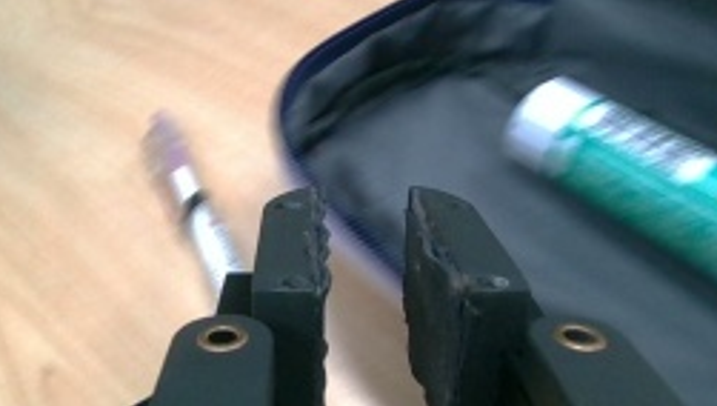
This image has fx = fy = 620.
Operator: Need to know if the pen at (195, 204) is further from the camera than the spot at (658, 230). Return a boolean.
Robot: True
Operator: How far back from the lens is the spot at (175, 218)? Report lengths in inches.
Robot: The spot at (175, 218) sits about 8.2 inches away.
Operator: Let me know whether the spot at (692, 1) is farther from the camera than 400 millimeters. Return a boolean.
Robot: False
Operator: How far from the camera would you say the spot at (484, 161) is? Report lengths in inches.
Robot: It's 7.6 inches away.
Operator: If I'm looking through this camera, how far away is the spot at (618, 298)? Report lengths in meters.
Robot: It's 0.159 meters away.
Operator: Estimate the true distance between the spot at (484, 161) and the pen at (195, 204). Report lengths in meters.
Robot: 0.094 meters or so.
